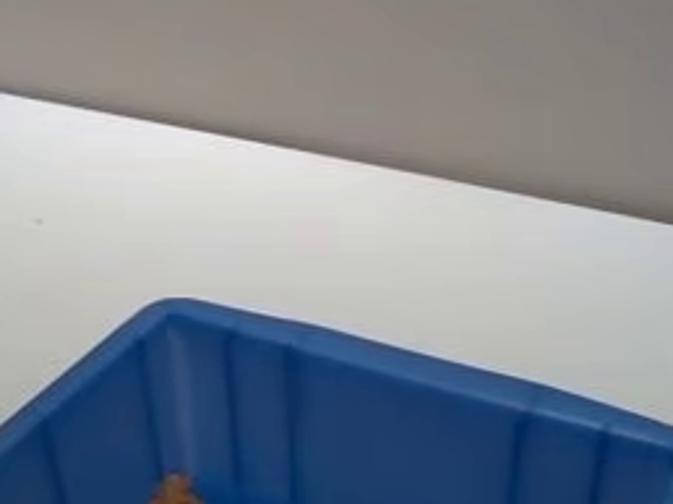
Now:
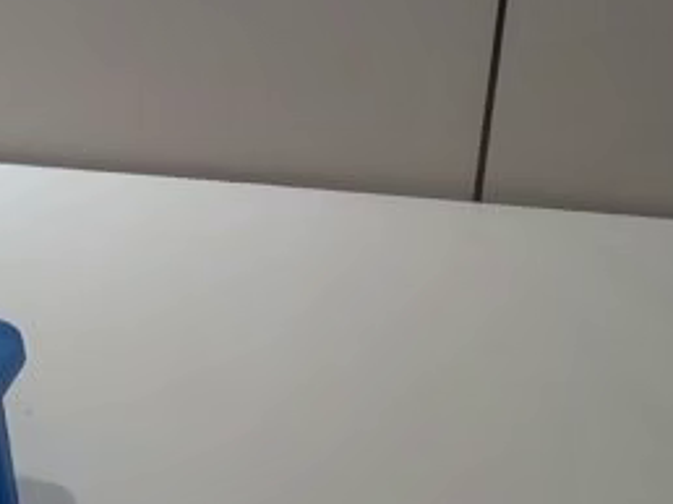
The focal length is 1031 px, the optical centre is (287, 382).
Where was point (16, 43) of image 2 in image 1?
[605, 80]
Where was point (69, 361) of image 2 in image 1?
hidden
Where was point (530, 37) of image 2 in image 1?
out of view
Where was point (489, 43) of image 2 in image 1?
out of view
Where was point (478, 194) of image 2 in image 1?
out of view
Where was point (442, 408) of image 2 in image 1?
out of view
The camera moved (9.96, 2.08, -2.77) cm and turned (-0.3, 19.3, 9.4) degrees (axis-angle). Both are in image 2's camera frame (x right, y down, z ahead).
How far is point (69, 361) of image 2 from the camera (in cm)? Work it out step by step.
In image 1: hidden, so can't triangulate
Depth by eye ≈ 42.2 cm
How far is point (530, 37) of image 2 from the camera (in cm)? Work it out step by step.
In image 1: out of view, so can't triangulate
Depth by eye ≈ 49.8 cm
